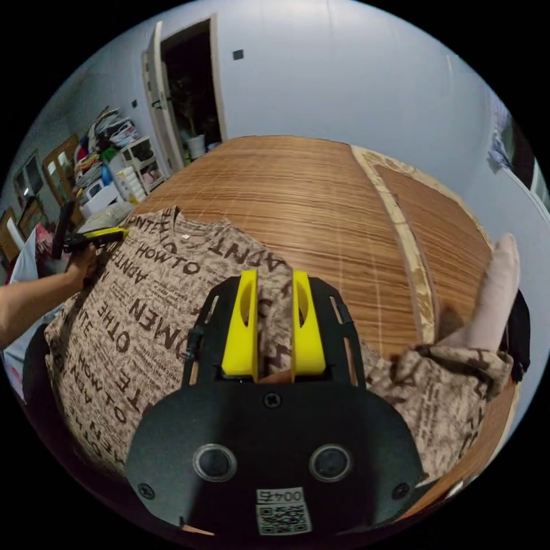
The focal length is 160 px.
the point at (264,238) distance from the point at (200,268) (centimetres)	14.4
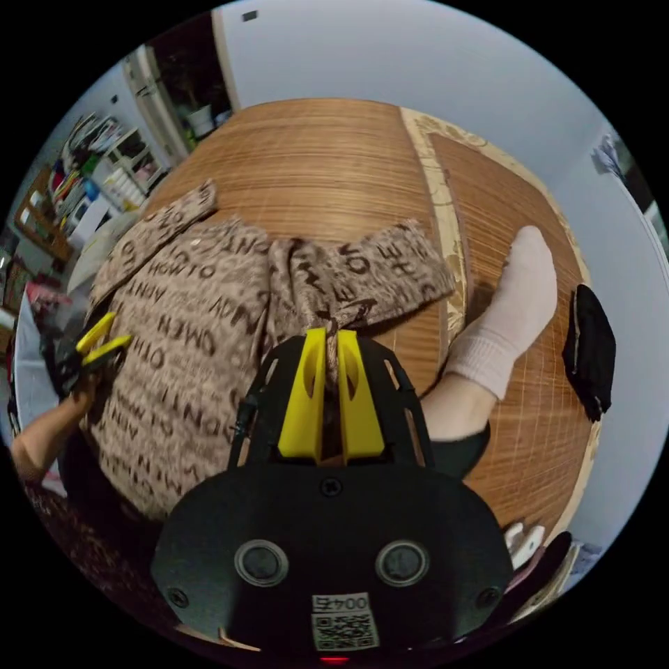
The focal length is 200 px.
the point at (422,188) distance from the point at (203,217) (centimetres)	55.7
